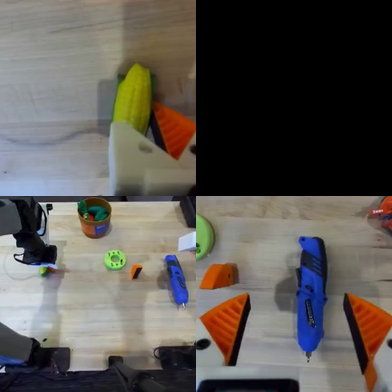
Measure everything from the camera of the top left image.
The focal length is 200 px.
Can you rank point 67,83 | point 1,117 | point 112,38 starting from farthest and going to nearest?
point 1,117 > point 67,83 > point 112,38

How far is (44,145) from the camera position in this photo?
230mm

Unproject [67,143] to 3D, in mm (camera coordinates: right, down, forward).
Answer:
(-35, 52, 228)

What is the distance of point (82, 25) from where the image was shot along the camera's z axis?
0.547ft

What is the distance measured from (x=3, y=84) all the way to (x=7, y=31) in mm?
52

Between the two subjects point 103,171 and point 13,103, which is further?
point 103,171

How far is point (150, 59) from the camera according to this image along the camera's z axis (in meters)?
0.18

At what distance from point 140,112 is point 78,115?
0.214 feet

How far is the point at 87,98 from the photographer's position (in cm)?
19.9

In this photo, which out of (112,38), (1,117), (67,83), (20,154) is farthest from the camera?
(20,154)

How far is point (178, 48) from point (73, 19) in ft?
0.31

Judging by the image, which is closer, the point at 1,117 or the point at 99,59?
the point at 99,59

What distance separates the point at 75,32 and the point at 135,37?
5.1 centimetres

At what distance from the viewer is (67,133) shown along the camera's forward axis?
22.1 centimetres

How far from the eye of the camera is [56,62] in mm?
182

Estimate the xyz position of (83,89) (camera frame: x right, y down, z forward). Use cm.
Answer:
(-1.4, -0.9, 19.4)

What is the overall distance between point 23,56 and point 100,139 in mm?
117

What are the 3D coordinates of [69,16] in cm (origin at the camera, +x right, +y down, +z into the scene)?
(-2.3, -6.7, 16.4)

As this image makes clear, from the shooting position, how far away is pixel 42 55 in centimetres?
18.0

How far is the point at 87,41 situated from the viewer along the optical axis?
17.3 cm

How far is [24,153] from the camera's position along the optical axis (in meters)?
0.24

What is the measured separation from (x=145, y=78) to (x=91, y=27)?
6.5 centimetres
